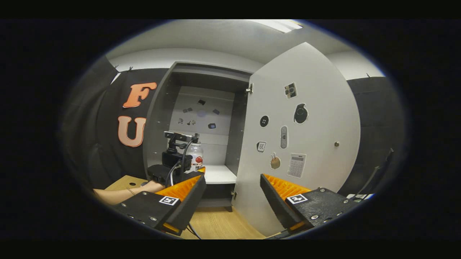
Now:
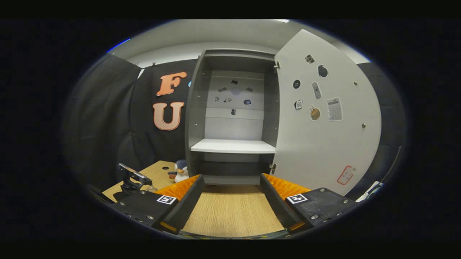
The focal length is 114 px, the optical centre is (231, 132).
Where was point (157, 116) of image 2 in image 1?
[122, 130]
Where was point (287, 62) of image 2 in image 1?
[262, 88]
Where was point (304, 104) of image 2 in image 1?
[267, 149]
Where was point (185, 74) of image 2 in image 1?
[155, 85]
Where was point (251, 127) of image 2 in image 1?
[213, 153]
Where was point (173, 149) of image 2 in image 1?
[137, 166]
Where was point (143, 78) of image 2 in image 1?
[115, 85]
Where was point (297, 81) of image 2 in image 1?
[266, 118]
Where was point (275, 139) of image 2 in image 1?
[236, 169]
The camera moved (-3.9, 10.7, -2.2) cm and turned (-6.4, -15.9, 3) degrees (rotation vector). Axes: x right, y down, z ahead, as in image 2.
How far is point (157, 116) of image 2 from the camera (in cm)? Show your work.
Match in image 1: (122, 130)
Lens distortion: too large to triangulate
Depth: about 96.8 cm
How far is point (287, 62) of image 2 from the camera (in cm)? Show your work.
Match in image 1: (262, 88)
Lens distortion: too large to triangulate
Depth: about 35.4 cm
